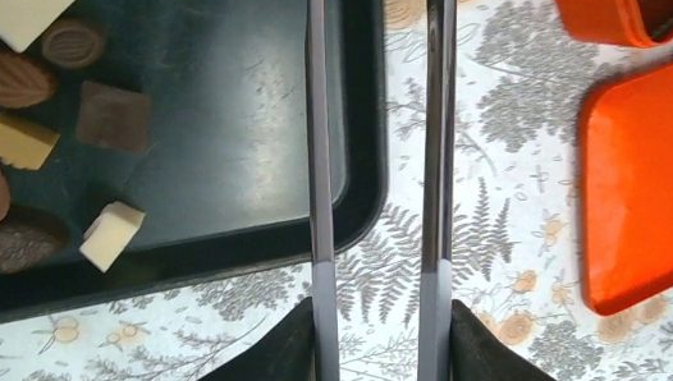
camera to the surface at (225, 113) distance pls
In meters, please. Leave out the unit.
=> 0.286
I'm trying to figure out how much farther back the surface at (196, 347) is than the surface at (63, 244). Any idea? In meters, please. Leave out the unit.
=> 0.046
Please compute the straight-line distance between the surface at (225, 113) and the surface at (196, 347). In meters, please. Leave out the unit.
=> 0.135
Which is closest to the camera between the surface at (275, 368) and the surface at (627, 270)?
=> surface at (275, 368)
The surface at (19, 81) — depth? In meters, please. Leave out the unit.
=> 0.241
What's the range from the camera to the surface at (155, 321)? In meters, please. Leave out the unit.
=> 0.307
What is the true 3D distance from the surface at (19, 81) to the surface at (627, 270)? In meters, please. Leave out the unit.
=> 0.414
